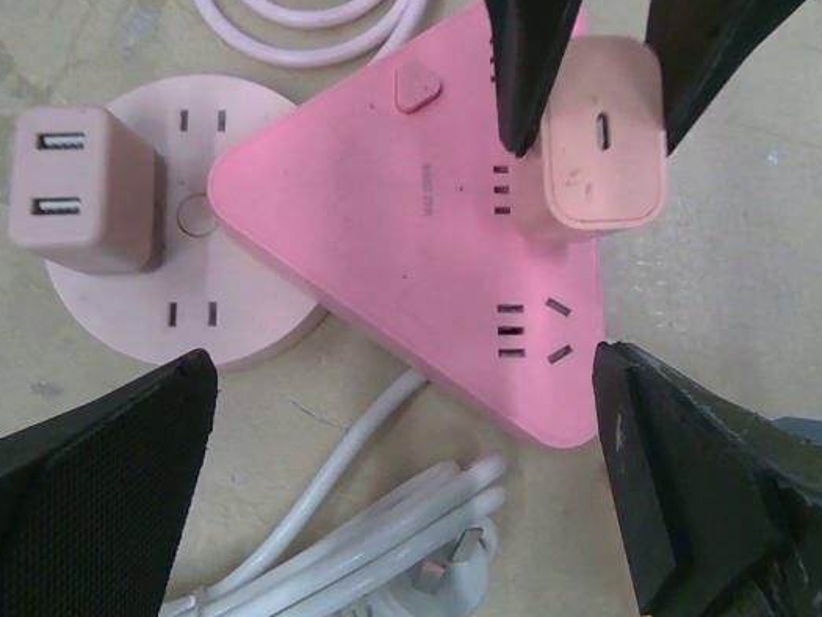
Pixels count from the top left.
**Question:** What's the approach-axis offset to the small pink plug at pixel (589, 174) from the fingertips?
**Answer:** 2.7 cm

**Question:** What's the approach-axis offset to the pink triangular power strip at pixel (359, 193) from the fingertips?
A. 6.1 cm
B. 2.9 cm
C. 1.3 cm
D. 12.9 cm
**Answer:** A. 6.1 cm

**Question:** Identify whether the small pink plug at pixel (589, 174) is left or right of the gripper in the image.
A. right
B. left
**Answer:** A. right

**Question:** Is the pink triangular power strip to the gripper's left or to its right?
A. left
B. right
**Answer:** A. left

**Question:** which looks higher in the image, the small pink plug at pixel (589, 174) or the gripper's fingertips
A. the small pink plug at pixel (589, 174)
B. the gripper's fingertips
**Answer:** A. the small pink plug at pixel (589, 174)

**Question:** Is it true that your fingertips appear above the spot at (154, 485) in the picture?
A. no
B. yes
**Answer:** B. yes

